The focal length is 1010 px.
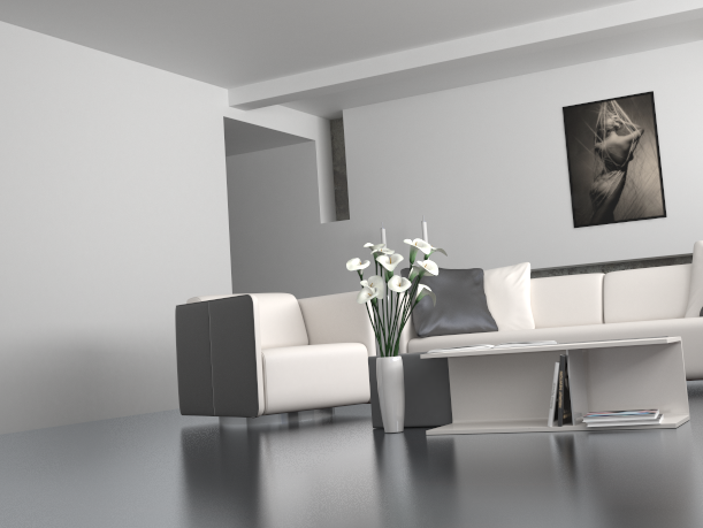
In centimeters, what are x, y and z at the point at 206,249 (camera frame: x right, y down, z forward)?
(-111, -12, 783)

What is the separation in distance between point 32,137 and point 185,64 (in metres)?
1.48

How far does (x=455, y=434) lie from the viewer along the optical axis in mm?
3976

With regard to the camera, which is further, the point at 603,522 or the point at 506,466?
the point at 506,466

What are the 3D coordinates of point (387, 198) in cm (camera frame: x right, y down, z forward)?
(32, -59, 899)

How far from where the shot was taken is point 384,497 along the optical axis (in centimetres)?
252

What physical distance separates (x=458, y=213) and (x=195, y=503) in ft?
20.3

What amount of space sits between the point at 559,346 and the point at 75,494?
1789 mm

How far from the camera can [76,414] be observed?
21.4 feet

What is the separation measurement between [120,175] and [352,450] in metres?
3.97

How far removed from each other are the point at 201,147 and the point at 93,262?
1527 millimetres

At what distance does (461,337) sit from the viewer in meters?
5.93

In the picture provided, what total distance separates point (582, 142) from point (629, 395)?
4487mm

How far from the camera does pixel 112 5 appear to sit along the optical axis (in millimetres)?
6100

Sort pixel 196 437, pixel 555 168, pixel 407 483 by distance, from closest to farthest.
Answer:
pixel 407 483, pixel 196 437, pixel 555 168

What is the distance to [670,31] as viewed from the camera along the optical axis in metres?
7.36

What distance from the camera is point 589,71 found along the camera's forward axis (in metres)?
8.09

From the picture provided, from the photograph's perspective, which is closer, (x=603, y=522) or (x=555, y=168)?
(x=603, y=522)

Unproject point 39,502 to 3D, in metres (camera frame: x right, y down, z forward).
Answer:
(-0.88, 0.67, 2.94)

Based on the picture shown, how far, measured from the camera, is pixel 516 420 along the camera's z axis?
4148mm

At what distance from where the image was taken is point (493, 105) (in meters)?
8.51

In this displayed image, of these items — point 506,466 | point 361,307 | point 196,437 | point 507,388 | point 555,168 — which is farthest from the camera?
point 555,168

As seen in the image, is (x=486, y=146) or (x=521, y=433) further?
(x=486, y=146)
